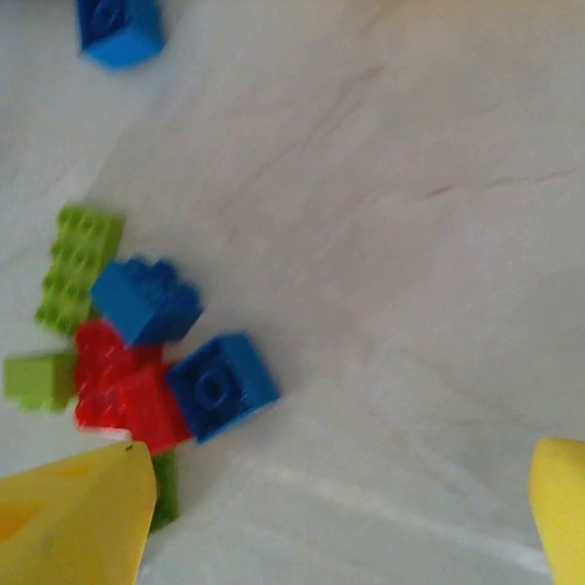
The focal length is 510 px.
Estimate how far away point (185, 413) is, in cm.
19.7
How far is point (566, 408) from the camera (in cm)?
16.7
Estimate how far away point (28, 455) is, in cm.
26.3
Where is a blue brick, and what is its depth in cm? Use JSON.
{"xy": [223, 382], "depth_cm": 19.4}
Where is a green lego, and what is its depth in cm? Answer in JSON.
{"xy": [90, 233], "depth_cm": 23.4}
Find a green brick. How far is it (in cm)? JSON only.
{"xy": [164, 513], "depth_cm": 22.0}
